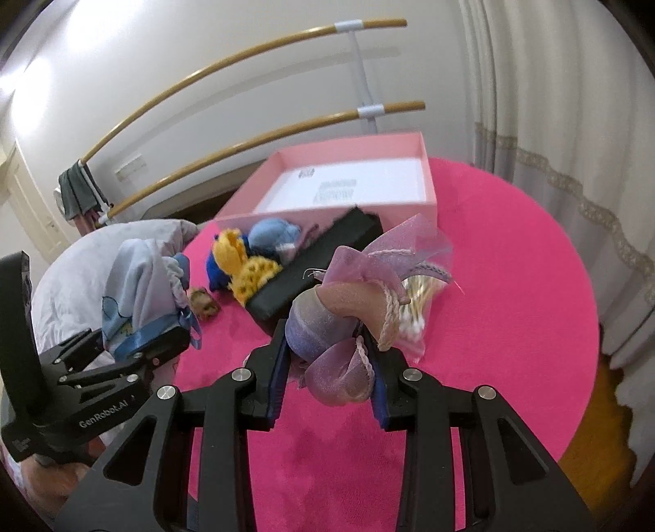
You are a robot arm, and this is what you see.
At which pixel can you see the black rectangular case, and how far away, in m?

(315, 262), 0.200 m

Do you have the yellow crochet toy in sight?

yes

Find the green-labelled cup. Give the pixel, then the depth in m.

green-labelled cup not visible

